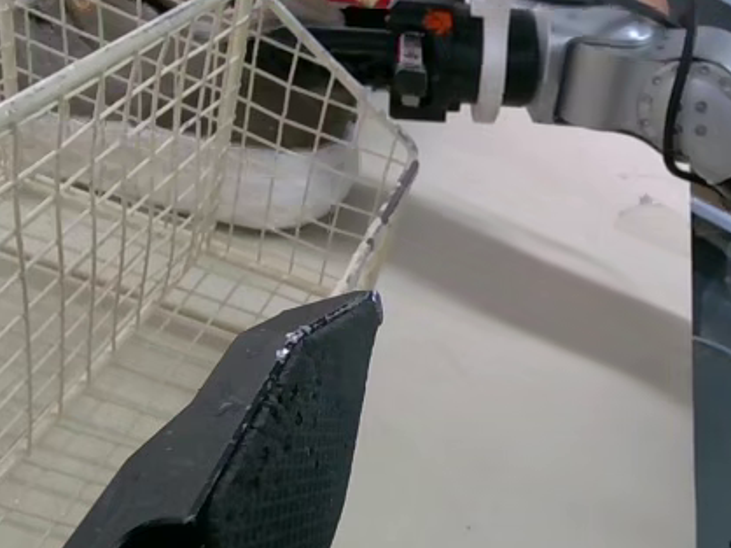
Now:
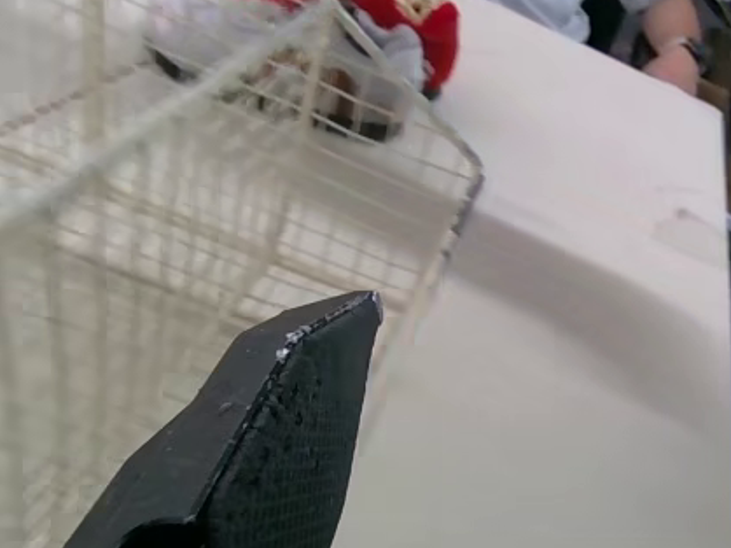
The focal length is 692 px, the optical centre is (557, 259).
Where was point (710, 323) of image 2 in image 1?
[671, 310]
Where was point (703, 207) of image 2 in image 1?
[667, 193]
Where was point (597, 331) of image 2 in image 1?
[552, 321]
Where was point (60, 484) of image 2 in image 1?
out of view
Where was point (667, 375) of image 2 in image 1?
[624, 364]
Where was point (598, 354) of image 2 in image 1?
[554, 344]
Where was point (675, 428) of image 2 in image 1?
[631, 418]
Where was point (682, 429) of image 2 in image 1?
[638, 419]
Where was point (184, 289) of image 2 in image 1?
[114, 282]
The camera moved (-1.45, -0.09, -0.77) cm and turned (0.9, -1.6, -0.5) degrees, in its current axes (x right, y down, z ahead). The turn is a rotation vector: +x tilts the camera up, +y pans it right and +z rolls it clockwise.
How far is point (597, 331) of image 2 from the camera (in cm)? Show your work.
Same point in image 1: (552, 321)
Lens distortion: small
With the camera's turn undone = (552, 321) rotated by (-0.9, 1.6, 0.5) degrees = (571, 332)
Disparity in x = 571 - 597 = -26 px
Pixels from centre = 571 - 557 = 14 px
Depth = (focal length * move right - pixels from centre * move ahead) / disparity = (692 * (-1.45) - 14 * (-0.77)) / (-26) = (-1003.4 - (-10.78)) / (-26) = -992.62 / (-26) = 38.2 cm
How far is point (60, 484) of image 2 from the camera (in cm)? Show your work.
Same point in image 1: out of view, so can't triangulate
Estimated depth: about 21.9 cm
